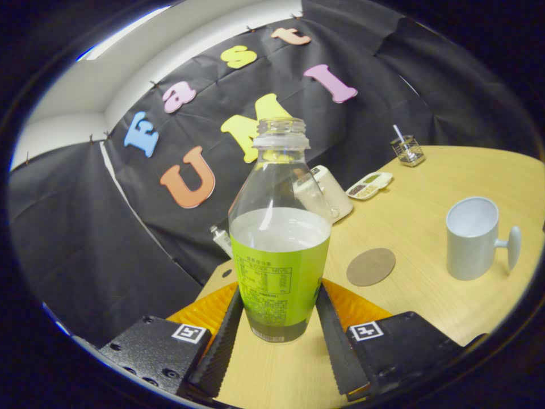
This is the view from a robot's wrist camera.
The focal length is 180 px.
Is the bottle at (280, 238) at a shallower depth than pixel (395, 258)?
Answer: Yes.
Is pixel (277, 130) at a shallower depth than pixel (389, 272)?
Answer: Yes.
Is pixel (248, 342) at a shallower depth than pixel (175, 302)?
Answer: Yes.
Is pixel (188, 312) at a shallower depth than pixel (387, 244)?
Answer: Yes.
